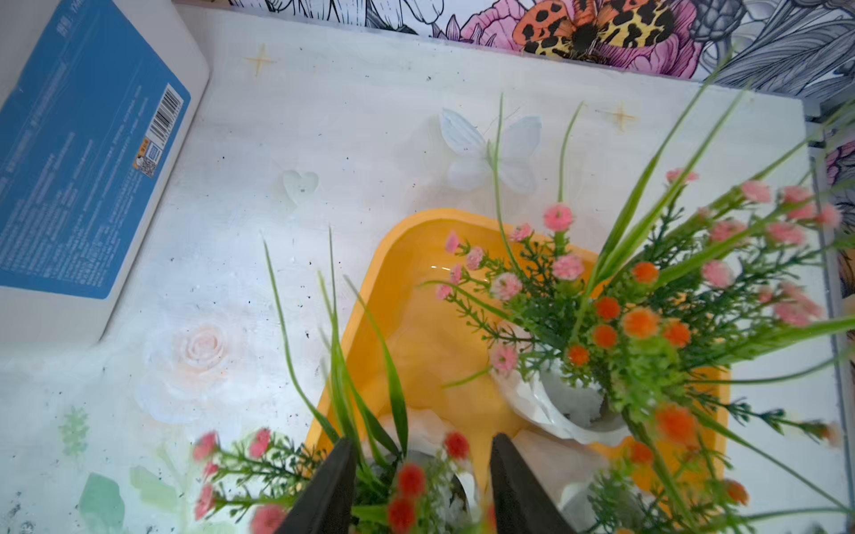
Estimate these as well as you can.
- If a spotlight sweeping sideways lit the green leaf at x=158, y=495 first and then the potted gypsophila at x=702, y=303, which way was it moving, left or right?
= right
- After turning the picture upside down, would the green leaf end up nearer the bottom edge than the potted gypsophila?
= no
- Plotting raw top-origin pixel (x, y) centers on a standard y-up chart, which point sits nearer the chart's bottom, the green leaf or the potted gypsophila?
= the potted gypsophila
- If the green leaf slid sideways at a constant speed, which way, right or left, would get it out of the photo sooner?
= left
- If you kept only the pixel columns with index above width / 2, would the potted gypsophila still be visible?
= yes
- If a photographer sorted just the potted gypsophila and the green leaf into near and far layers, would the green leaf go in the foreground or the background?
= the background
